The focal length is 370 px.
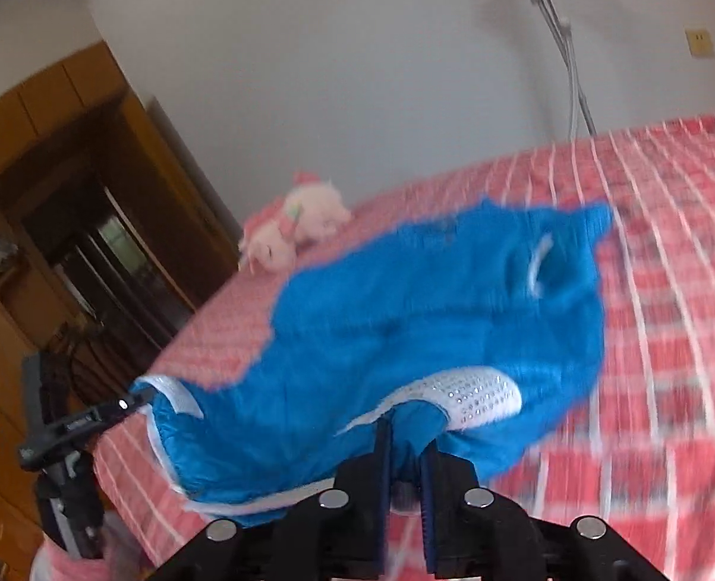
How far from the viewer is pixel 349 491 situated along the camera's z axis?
3.10 inches

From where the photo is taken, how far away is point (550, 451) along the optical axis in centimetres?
21.8

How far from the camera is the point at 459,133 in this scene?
1.207 meters

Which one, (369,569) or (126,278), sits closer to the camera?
(369,569)

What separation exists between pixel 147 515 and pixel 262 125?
162.7 cm

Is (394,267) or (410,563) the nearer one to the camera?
(410,563)

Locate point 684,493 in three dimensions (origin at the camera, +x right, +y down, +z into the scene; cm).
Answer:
(20.0, 12.1, 12.9)

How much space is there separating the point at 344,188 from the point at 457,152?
0.561 metres

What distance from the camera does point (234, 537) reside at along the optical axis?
0.062m

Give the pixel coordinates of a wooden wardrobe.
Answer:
(10, 214)

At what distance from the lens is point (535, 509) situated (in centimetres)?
18.9

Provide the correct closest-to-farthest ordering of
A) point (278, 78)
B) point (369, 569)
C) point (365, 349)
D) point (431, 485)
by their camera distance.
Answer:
point (369, 569)
point (431, 485)
point (365, 349)
point (278, 78)

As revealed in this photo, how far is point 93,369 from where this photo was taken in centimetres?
145.0

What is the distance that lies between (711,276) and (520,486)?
0.281 meters

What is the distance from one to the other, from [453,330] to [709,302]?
10.20 inches

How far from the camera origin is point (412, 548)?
0.698 ft

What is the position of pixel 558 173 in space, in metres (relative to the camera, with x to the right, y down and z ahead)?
(0.356, -0.226, 0.570)

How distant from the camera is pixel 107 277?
371.7 centimetres

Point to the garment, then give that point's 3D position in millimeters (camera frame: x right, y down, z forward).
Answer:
[434,309], at (80, 20, 376)
